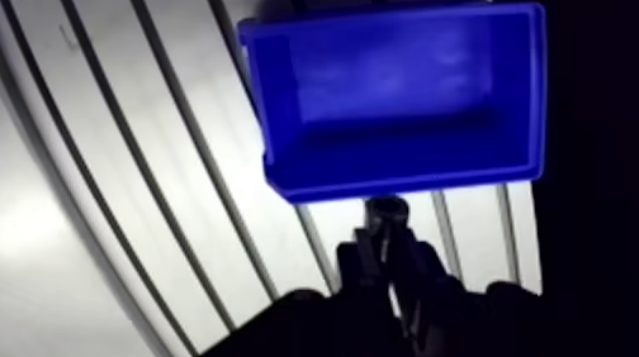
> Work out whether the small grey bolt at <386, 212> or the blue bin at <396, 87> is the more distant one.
The blue bin.
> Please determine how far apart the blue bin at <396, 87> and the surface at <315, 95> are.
My estimate is 2.2 inches.
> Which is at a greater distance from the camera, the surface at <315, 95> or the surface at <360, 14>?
I'd go with the surface at <315, 95>.
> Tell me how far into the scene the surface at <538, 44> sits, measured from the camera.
About 9.4 inches from the camera.
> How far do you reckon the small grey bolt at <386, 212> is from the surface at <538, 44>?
Looks like 5.7 inches.
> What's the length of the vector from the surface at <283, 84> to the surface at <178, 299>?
roughly 8.4 inches
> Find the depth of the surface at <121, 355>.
Roughly 16.6 inches from the viewpoint.
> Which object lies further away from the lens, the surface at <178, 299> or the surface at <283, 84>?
The surface at <178, 299>, it's more distant.
